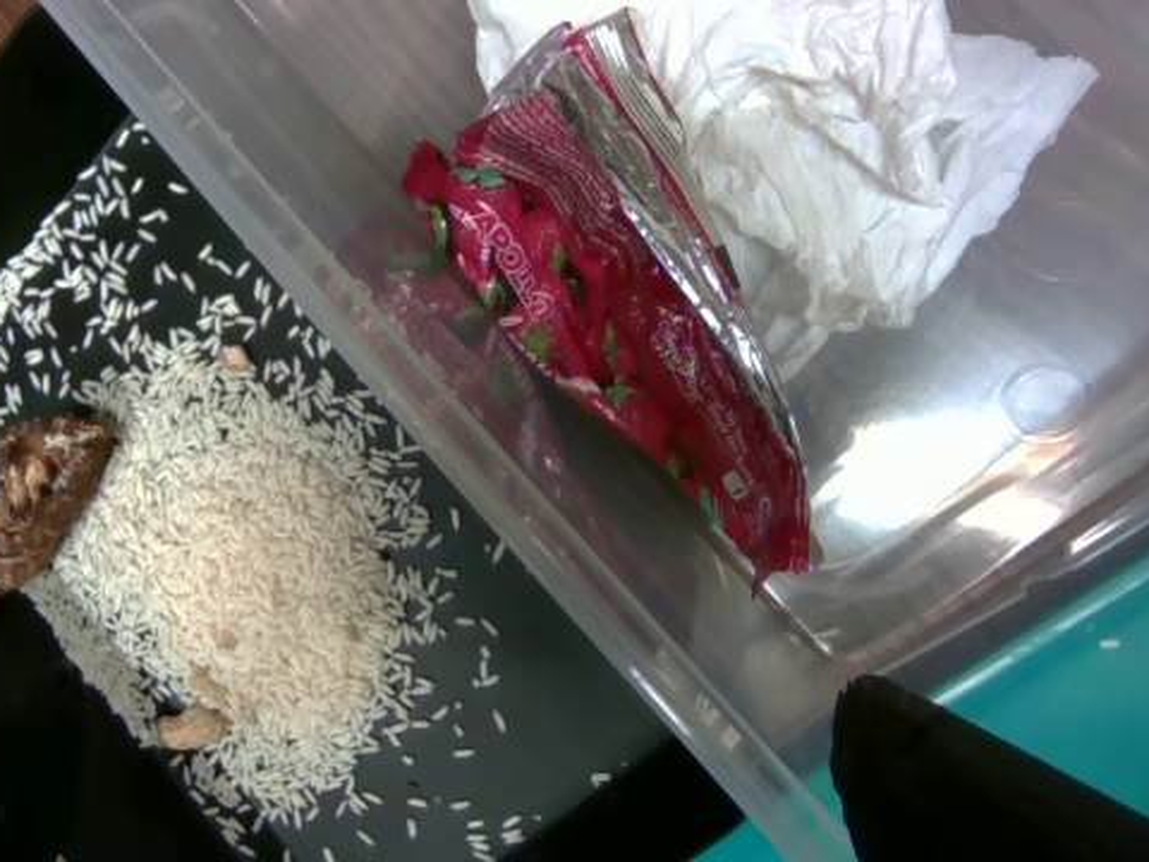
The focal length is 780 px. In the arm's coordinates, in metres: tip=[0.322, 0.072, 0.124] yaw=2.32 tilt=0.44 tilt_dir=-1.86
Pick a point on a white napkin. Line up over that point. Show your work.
White napkin: pixel (872, 120)
Going straight down, the gripper lands at: (569, 521)
Offset right in the image ≈ 0.065 m
Offset up in the image ≈ 0.095 m
Image right, in the arm's axes = (cos(yaw), sin(yaw)) = (cos(2.32), sin(2.32)) = (-0.681, 0.732)
Image up, in the arm's axes = (-sin(yaw), cos(yaw)) = (-0.732, -0.681)
Move = offset right × image right + offset up × image up = 0.065 × (-0.681, 0.732) + 0.095 × (-0.732, -0.681) = (-0.114, -0.017) m
New position = tip + move = (0.322, 0.072) + (-0.114, -0.017) = (0.208, 0.055) m
Distance to move = √((-0.114)² + (-0.017)²) = 0.115 m
Lined up already (within 0.02 m)? 0.115 ≥ 0.02, so no
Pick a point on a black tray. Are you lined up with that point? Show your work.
Black tray: pixel (41, 116)
Going straight down, the gripper lands at: (569, 521)
Offset right in the image ≈ -0.155 m
Offset up in the image ≈ 0.114 m
Image right, in the arm's axes = (cos(yaw), sin(yaw)) = (cos(2.32), sin(2.32)) = (-0.681, 0.732)
Image up, in the arm's axes = (-sin(yaw), cos(yaw)) = (-0.732, -0.681)
Move = offset right × image right + offset up × image up = -0.155 × (-0.681, 0.732) + 0.114 × (-0.732, -0.681) = (0.022, -0.191) m
New position = tip + move = (0.322, 0.072) + (0.022, -0.191) = (0.344, -0.119) m
Distance to move = √(0.022² + (-0.191)²) = 0.192 m
Lined up (within 0.02 m)? 0.192 ≥ 0.02, so no
